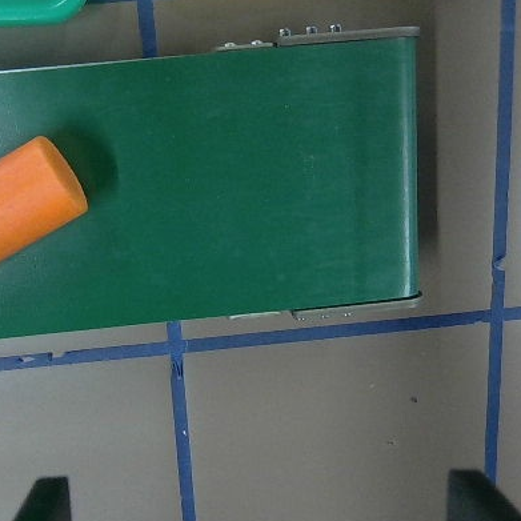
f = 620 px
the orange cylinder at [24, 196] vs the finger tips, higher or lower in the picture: Higher
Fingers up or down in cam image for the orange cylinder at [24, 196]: Up
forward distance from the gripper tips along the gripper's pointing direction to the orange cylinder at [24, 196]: 172 mm
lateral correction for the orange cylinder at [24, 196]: Left
